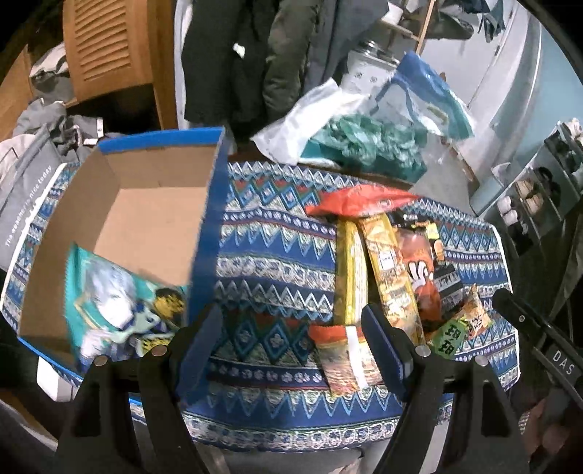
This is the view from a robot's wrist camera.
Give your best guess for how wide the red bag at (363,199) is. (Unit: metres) 0.04
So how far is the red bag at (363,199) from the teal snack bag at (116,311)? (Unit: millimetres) 294
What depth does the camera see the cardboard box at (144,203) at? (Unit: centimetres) 31
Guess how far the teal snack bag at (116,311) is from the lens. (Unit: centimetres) 13
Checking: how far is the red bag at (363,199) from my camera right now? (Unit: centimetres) 28
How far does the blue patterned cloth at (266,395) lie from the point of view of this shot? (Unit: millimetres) 196
